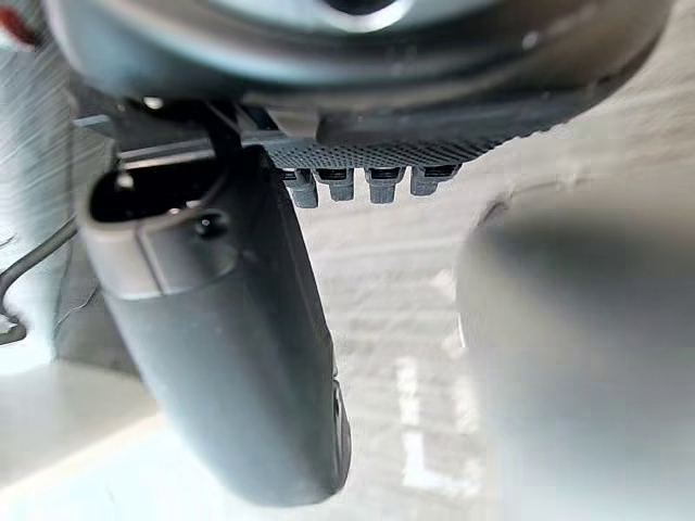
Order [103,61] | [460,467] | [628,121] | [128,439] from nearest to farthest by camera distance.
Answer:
[103,61], [628,121], [460,467], [128,439]

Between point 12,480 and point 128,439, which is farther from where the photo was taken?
point 128,439

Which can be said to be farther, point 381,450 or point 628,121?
point 381,450

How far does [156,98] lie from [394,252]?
664mm

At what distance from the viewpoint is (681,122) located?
451 millimetres

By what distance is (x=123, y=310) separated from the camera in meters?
0.050

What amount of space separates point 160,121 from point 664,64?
2.209 feet

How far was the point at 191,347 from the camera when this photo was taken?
0.054m

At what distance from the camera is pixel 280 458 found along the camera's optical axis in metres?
0.070

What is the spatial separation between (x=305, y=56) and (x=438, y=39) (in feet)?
0.058

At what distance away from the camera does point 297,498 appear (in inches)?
3.11

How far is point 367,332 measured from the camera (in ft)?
2.508

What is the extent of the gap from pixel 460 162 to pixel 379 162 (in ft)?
0.076

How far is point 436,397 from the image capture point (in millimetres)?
702

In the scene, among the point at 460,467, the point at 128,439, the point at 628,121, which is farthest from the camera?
the point at 128,439

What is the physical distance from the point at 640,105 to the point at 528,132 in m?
0.597

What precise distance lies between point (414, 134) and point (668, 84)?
0.632 m

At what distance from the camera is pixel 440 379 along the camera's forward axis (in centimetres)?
69.1

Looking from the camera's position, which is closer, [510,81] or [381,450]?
[510,81]

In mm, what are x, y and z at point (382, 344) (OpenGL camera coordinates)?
(65, -181, -748)

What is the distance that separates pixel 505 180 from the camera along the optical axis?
1.891ft

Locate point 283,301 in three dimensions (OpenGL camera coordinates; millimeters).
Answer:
(-13, -7, -60)

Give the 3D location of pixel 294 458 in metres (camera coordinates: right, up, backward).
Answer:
(-0.013, -0.042, -0.071)
